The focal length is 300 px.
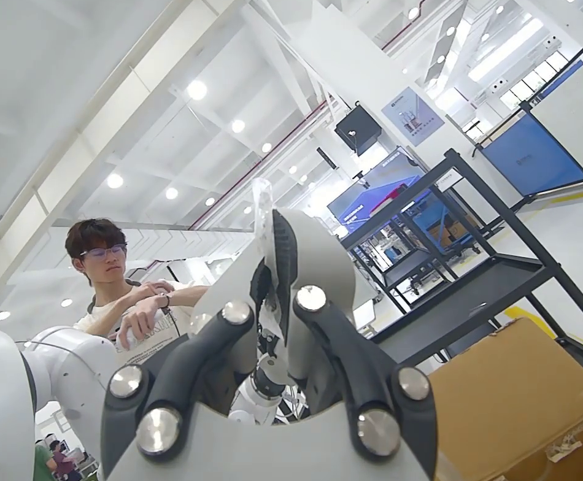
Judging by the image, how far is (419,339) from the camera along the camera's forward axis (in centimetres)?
88.5

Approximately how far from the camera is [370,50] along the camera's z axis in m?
3.061

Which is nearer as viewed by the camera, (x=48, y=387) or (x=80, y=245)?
(x=48, y=387)

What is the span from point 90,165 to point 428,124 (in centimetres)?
404.5

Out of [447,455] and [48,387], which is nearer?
[447,455]

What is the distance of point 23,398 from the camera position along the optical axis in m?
0.349

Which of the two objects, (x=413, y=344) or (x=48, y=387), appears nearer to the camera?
(x=48, y=387)

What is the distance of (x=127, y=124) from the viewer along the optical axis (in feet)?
11.264

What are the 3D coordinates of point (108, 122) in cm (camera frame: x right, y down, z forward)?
(-231.9, -144.0, 348.0)

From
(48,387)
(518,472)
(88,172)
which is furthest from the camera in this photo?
(88,172)

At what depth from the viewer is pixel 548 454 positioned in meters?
0.292

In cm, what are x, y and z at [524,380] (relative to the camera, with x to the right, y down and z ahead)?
(26.2, 15.9, 33.9)

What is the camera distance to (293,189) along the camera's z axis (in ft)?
19.975

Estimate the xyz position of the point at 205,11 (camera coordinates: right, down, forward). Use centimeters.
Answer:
(-95.8, -250.0, 297.3)

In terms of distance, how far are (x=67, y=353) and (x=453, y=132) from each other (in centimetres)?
340.9

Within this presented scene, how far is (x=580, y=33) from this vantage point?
13.110 ft

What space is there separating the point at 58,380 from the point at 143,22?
4.597m

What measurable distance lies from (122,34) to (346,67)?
3.006m

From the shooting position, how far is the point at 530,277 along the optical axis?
0.716 meters

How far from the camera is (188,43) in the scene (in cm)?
306.6

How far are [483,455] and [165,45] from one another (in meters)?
4.127

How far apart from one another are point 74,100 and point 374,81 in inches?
164.91

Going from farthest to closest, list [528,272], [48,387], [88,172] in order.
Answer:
[88,172] > [528,272] > [48,387]
